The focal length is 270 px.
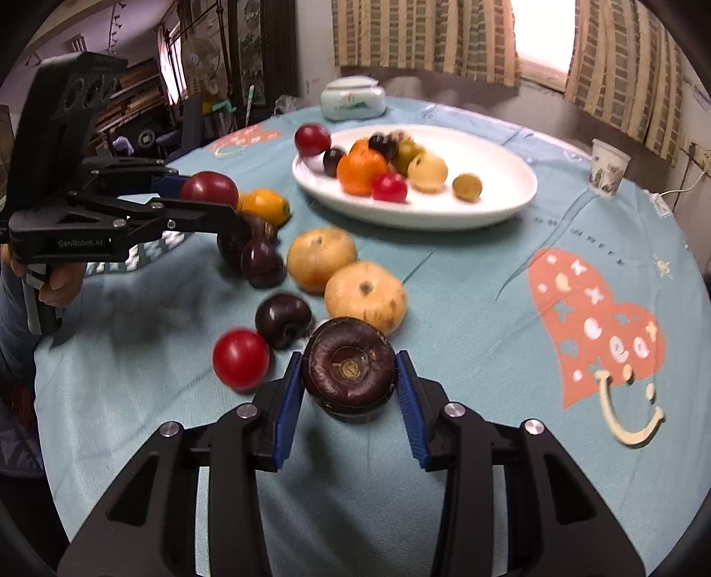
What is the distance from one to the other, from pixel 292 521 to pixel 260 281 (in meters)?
0.145

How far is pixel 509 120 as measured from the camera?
78.5 centimetres

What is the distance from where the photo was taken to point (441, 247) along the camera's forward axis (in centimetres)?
19.6

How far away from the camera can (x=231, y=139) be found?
1.442 feet

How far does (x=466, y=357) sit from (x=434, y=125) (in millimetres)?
464

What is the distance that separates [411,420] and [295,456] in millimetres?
65

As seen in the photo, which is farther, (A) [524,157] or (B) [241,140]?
(B) [241,140]

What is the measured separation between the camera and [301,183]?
8.52 inches

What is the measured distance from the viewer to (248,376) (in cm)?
12.0

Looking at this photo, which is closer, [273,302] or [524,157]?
[273,302]

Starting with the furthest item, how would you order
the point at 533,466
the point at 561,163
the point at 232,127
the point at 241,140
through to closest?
the point at 232,127 > the point at 241,140 > the point at 561,163 > the point at 533,466

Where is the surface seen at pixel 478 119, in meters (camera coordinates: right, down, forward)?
(0.289, -0.391, 0.485)

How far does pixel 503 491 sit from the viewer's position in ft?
0.284

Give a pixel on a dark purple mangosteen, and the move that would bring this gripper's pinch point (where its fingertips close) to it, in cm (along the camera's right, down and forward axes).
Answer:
(349, 366), offset (-0.2, -0.6, -2.3)

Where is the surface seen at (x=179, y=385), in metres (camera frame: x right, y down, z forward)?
(-0.102, 0.057, 0.131)

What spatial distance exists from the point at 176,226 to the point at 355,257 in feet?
0.353

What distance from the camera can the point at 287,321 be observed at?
0.142m

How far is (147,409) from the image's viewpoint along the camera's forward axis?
119mm
